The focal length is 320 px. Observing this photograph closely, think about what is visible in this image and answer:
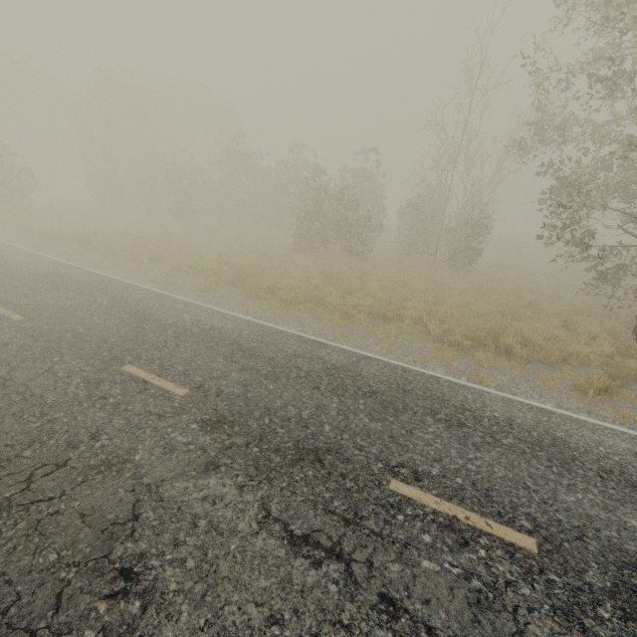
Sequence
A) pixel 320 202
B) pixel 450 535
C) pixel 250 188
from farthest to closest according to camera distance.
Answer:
pixel 250 188 → pixel 320 202 → pixel 450 535

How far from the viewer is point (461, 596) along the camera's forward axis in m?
2.98

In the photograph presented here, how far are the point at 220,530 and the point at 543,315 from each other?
44.4 ft

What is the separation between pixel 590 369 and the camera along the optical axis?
28.8ft

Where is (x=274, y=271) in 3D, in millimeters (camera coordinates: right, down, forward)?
(-2013, -2149, 14477)

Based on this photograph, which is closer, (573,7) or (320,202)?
(573,7)

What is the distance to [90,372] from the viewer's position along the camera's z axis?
557 centimetres

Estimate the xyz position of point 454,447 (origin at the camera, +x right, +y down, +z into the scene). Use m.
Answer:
(2.07, 1.96, 4.85)

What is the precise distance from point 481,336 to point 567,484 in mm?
5517

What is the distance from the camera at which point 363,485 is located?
4.00 meters

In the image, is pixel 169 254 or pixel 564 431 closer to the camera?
pixel 564 431

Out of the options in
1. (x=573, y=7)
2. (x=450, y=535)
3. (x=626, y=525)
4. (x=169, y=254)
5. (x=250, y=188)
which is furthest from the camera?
(x=250, y=188)

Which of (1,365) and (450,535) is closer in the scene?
(450,535)

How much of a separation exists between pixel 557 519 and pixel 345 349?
190 inches

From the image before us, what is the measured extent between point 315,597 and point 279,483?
124 centimetres

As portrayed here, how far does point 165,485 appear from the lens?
372 centimetres

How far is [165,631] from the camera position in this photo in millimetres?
2553

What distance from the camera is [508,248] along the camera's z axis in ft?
106

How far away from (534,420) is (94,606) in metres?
6.68

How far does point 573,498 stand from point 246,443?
4.42m

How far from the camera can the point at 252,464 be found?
4.12 m

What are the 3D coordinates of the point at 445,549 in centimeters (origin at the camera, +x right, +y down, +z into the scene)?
(134, 244, 336)

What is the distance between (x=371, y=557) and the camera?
3.21 meters
